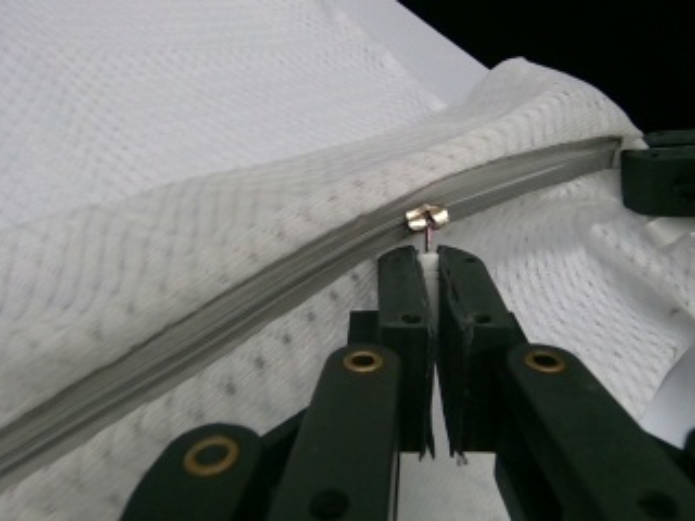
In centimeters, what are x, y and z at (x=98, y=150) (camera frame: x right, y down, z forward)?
(-9.4, -4.2, 18.4)

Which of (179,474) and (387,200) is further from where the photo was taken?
(387,200)

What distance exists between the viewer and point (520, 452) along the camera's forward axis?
0.220 ft

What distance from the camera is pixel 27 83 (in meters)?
0.201

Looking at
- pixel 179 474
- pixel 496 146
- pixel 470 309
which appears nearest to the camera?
pixel 179 474

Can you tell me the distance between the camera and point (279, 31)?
0.292 meters

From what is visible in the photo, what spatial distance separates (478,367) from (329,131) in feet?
0.583

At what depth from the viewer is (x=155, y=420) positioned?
9.7cm

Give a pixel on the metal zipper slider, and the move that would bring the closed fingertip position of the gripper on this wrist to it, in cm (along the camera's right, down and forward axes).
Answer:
(424, 218), offset (0.1, -1.8, -0.1)

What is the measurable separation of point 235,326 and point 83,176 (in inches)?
4.33

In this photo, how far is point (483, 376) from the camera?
0.243 feet

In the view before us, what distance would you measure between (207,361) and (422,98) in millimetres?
226

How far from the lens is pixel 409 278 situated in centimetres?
9.2

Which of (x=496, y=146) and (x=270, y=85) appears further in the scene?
(x=270, y=85)

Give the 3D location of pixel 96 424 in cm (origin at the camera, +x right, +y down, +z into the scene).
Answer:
(-4.8, 3.1, 9.3)

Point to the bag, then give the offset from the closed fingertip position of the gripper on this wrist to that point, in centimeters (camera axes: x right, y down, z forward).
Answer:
(135, 131), offset (-10.3, -6.0, 8.4)

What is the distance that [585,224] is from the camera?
0.172 meters

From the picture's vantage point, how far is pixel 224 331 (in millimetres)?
100
